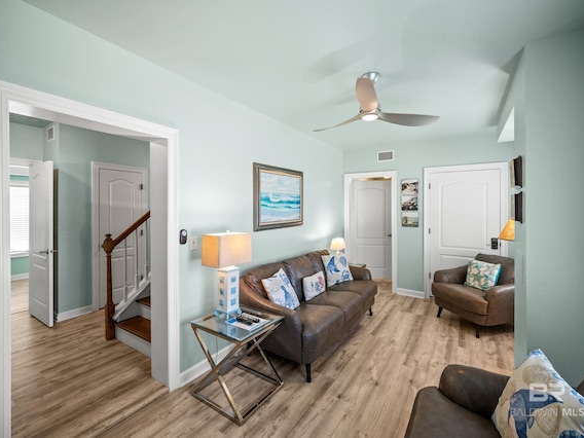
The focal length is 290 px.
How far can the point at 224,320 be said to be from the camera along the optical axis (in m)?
2.41

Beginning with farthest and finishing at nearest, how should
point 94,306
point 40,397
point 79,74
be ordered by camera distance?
point 94,306 > point 40,397 > point 79,74

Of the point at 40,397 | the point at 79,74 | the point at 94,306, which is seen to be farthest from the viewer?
the point at 94,306

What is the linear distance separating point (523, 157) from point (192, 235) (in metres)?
2.60

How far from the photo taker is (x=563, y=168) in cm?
190

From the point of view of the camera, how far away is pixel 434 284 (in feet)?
13.0

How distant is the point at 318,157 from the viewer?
471 centimetres

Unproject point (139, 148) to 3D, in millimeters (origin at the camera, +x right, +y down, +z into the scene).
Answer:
(-2476, -1140, 4594)

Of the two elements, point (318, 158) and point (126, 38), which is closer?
point (126, 38)

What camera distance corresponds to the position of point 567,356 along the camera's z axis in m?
1.93

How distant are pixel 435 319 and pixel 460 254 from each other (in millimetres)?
1226

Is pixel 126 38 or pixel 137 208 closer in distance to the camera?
pixel 126 38

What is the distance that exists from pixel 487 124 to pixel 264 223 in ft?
10.6

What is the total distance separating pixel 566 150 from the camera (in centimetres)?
189

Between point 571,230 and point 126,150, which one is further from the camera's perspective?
point 126,150

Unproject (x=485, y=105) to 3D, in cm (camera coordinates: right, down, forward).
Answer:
(208, -122, 317)

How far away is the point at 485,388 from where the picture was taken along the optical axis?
1579mm

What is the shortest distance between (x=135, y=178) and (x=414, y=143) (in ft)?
15.1

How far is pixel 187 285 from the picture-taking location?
8.22 ft

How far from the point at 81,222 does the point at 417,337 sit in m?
4.68

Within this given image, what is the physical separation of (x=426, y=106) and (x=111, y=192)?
4389 mm

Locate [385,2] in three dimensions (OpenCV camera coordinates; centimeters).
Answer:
(50, -118, 158)

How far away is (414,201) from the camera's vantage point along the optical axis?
193 inches
